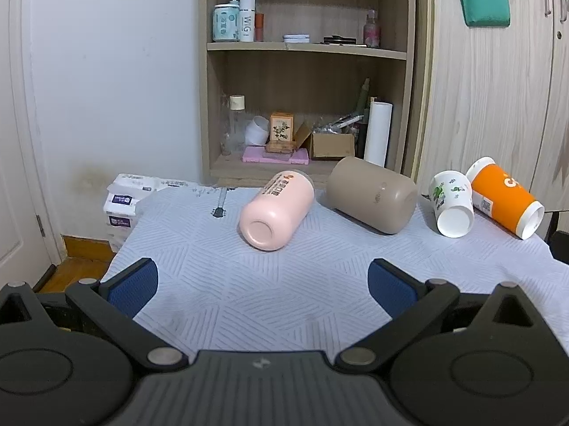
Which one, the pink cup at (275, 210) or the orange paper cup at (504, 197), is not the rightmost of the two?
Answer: the pink cup
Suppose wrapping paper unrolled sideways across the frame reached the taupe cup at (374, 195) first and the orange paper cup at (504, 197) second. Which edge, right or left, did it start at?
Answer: left
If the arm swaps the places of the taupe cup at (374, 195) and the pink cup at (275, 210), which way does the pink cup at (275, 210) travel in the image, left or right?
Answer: right
